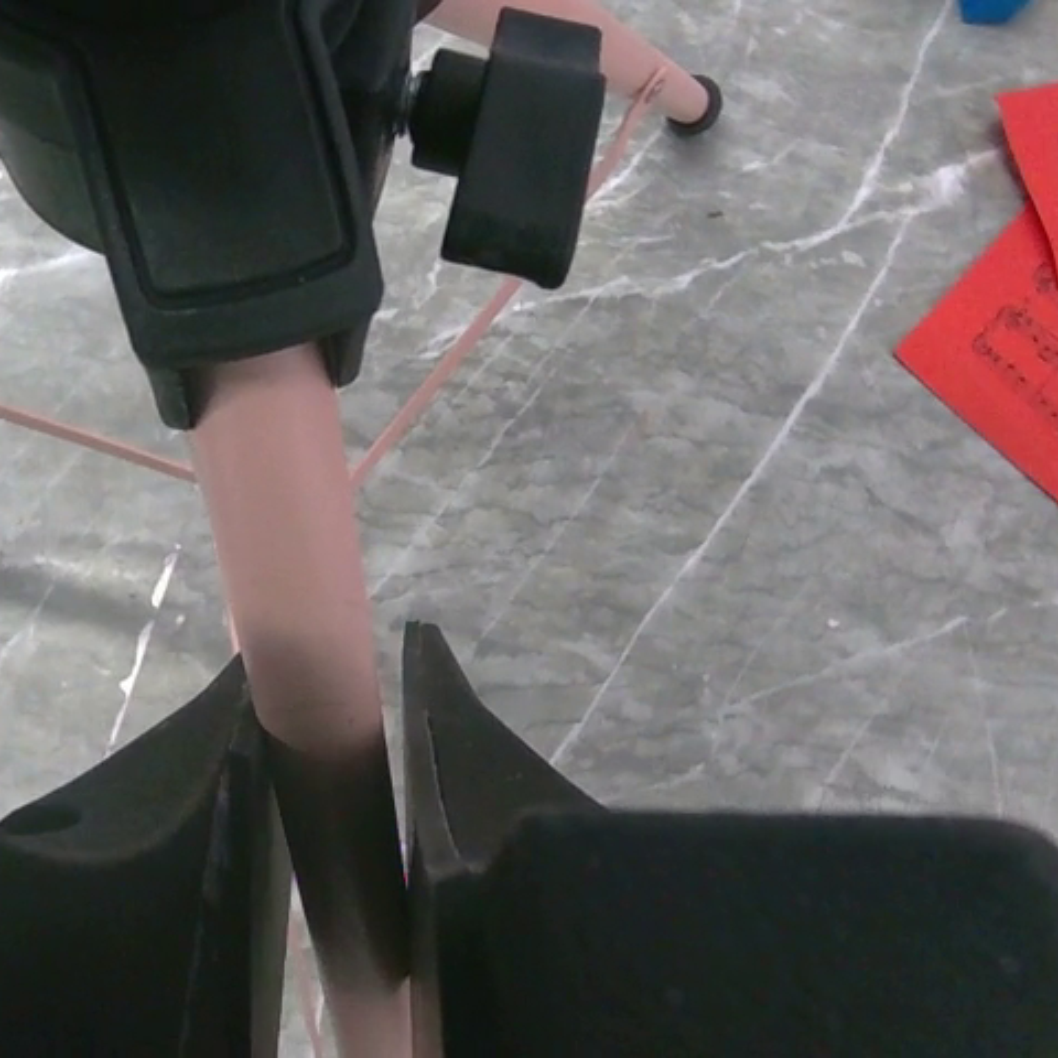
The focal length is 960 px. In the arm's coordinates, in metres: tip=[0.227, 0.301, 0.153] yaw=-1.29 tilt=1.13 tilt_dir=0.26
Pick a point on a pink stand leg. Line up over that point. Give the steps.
Pink stand leg: at (265, 441)
Spot straight below the gripper: (352, 644)
Gap right in the image ≈ -0.009 m
Gap up in the image ≈ 0.012 m
Image right, in the arm's axes = (cos(yaw), sin(yaw)) = (cos(-1.29), sin(-1.29)) = (0.277, -0.961)
Image up, in the arm's axes = (-sin(yaw), cos(yaw)) = (0.961, 0.277)
Move = gap right × image right + gap up × image up = -0.009 × (0.277, -0.961) + 0.012 × (0.961, 0.277) = (0.009, 0.012) m
Target = tip + move = (0.227, 0.301) + (0.009, 0.012) = (0.236, 0.313) m
Length of the move = √(0.009² + 0.012²) = 0.015 m
Lined up before moving (within 0.02 m)? 0.015 < 0.02, so yes
